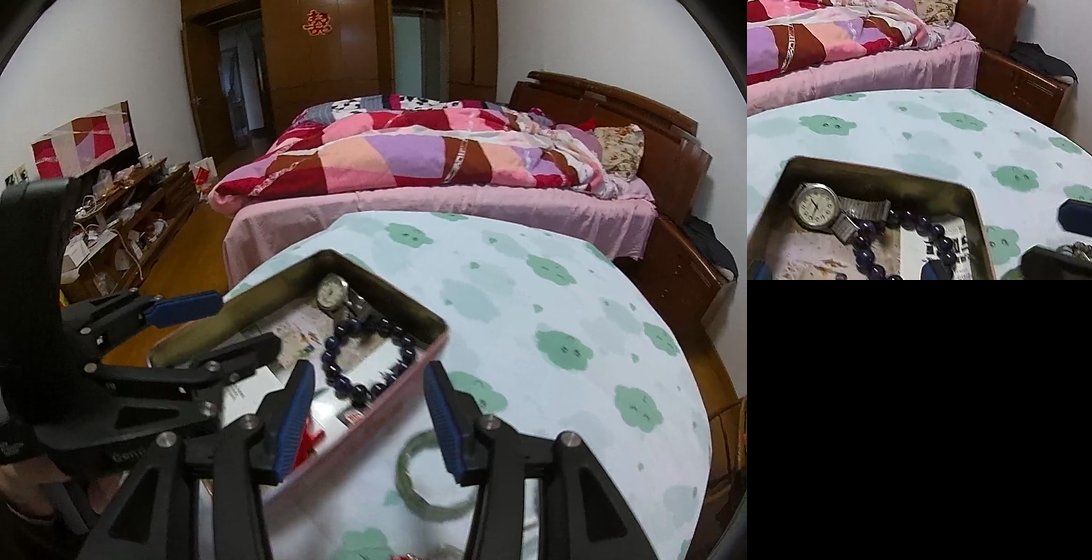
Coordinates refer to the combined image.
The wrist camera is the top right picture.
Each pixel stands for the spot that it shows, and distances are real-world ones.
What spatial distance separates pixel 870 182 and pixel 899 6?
1444 mm

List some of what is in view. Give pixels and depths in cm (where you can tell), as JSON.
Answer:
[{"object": "open metal tin", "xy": [980, 242], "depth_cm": 19.3}, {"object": "dark bead bracelet", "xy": [890, 242]}, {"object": "wristwatch", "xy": [816, 205], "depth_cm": 21.4}]

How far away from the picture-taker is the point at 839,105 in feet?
1.26

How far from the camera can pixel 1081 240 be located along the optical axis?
280 mm

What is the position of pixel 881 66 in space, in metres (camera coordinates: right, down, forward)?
(-0.134, -0.285, 1.103)

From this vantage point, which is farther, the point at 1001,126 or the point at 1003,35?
the point at 1003,35

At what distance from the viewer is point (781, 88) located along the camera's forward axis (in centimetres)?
77.7

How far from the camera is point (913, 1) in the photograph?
1715 millimetres

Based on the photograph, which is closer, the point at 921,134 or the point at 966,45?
the point at 921,134

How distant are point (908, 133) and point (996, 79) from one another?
1.43m

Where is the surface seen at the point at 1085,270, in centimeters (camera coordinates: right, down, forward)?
(6.7, 4.4, 9.2)

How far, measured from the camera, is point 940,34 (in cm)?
155.3

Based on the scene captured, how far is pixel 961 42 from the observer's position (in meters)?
1.64

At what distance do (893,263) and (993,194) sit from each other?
148 millimetres

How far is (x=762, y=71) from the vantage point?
0.76 m

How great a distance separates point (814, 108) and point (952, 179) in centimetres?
19.7

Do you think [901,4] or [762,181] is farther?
[901,4]

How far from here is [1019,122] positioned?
470 millimetres
